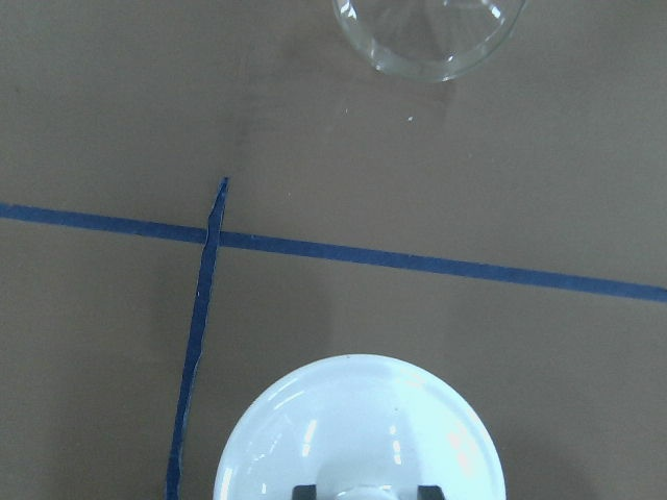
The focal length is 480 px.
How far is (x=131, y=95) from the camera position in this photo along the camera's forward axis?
31.7 cm

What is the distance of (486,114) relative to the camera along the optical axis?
323 mm

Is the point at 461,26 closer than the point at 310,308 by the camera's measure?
No

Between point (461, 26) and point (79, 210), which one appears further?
point (461, 26)

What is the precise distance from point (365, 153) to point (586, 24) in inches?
7.10

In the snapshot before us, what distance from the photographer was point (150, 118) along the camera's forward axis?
316 millimetres

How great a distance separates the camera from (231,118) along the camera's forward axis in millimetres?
317

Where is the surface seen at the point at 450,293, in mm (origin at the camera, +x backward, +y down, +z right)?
(-308, 26, 74)

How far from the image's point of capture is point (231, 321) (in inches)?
11.88

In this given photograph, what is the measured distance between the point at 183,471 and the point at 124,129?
0.713 ft

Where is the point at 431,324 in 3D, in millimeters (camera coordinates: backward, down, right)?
(-306, 45, 62)

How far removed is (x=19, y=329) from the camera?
0.298 meters

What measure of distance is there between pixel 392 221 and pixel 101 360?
0.200 metres

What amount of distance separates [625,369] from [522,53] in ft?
0.715

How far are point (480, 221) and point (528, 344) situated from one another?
8.3 cm

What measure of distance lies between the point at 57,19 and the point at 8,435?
26.9 centimetres

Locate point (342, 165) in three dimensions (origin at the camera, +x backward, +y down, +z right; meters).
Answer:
(-0.316, -0.057, 0.005)

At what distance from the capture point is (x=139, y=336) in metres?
0.299

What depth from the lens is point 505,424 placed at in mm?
299

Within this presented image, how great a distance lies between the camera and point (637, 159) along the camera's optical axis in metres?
0.322

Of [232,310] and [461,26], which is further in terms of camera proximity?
[461,26]
